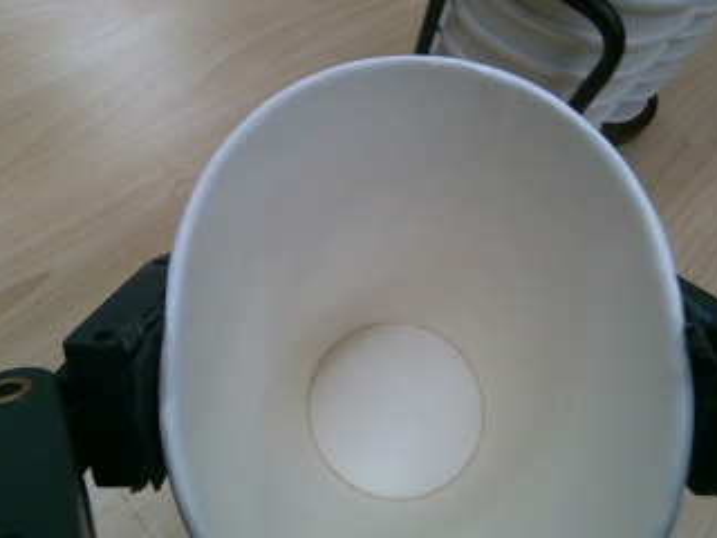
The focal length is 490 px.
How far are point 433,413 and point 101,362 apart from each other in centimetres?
9.9

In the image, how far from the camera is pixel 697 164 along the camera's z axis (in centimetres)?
30.5

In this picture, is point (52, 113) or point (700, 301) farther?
point (52, 113)

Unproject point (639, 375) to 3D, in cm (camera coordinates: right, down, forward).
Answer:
(4.4, 1.7, 7.7)

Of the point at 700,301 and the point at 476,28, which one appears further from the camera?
the point at 476,28

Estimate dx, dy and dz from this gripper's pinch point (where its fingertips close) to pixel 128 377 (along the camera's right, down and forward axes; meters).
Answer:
(-0.038, 0.008, -0.049)

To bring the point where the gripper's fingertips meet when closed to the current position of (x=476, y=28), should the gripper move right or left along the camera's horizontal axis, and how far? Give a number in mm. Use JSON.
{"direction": "right", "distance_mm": 35}

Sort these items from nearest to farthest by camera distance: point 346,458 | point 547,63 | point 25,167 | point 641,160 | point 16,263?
1. point 346,458
2. point 547,63
3. point 16,263
4. point 25,167
5. point 641,160

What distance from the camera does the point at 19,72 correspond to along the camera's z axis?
0.259 m

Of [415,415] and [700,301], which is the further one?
[415,415]

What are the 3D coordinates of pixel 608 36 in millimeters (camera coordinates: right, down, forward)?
(73, -68, 143)

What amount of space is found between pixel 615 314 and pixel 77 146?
10.04 inches

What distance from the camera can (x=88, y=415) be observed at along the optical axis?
0.065m

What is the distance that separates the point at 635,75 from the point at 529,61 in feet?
0.141

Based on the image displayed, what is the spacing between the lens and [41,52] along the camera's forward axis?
0.880ft

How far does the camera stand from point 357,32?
32.0cm

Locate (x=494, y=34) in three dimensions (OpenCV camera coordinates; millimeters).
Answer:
(47, -82, 171)

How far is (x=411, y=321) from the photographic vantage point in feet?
0.505

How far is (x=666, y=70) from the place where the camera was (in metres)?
0.263

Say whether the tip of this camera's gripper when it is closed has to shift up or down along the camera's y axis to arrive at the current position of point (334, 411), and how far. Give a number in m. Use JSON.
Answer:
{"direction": "down", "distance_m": 0.036}

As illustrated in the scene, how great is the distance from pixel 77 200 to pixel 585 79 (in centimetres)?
22.1

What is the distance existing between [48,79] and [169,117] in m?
0.072

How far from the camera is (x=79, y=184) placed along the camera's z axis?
0.231 metres

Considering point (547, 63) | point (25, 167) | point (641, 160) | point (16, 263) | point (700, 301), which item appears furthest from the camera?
point (641, 160)

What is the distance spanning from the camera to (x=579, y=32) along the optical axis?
15.7 cm

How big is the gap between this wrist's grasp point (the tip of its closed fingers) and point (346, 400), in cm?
4.7
